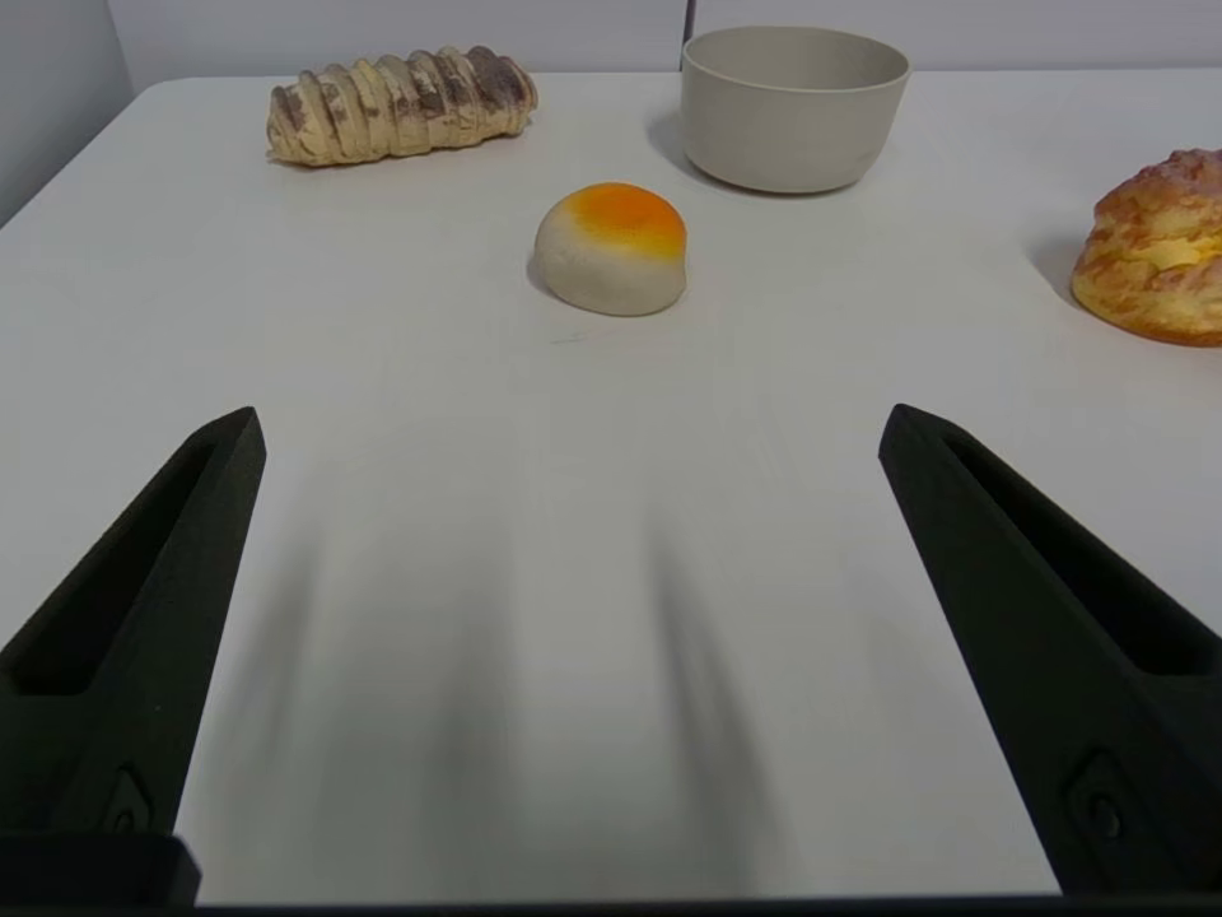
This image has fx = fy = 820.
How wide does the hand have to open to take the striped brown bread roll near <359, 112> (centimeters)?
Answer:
I'd say 5.7 centimeters.
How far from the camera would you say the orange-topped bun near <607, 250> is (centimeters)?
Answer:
Roughly 32.1 centimeters from the viewpoint.
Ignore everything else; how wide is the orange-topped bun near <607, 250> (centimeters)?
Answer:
Around 6.1 centimeters across.
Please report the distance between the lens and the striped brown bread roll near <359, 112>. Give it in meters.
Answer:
0.441 meters, roughly.
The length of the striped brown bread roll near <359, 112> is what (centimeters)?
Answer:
I'd put the striped brown bread roll near <359, 112> at 15.2 centimeters.
